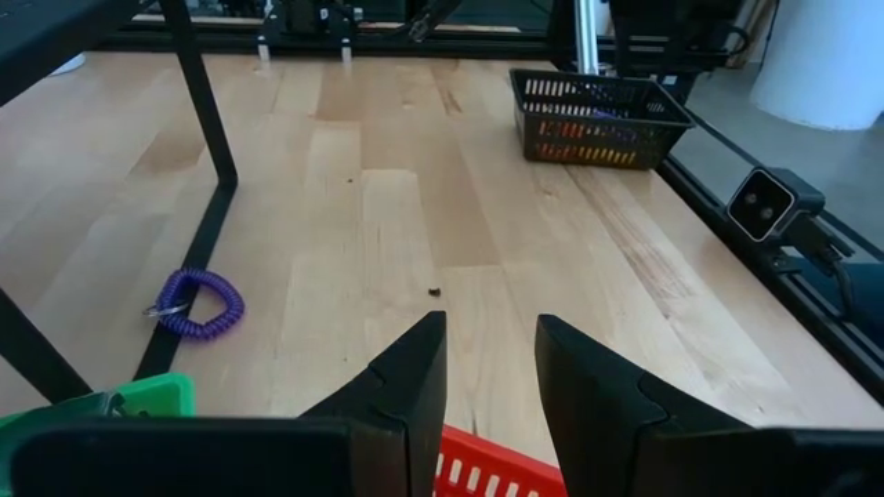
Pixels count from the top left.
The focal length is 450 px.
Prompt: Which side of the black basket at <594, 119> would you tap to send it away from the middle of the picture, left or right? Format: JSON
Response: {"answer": "left"}

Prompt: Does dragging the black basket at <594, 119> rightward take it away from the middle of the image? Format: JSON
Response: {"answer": "yes"}

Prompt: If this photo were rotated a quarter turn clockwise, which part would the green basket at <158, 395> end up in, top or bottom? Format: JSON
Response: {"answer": "top"}

